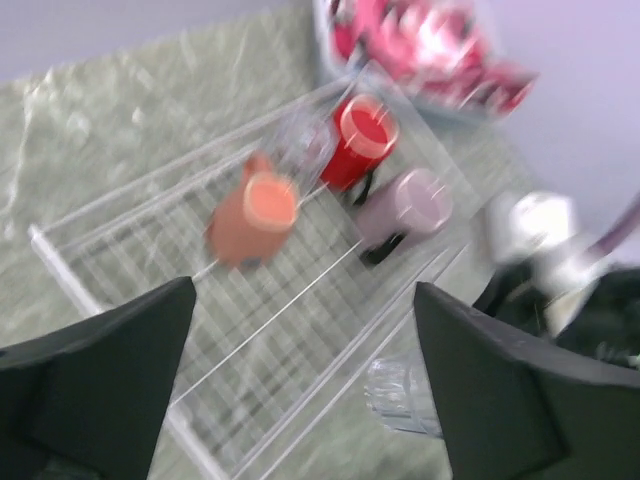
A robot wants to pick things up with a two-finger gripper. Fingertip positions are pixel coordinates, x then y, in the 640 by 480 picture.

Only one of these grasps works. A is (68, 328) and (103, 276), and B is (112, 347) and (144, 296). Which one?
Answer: A

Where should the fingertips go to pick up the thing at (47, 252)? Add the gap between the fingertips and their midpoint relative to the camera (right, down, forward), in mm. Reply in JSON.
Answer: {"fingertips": [[47, 288], [84, 267]], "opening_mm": 28, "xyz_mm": [-192, 27, 296]}

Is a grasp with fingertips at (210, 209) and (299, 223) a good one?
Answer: Yes

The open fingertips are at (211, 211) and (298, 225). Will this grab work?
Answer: Yes

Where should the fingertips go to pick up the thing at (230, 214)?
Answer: [[218, 191], [292, 250]]

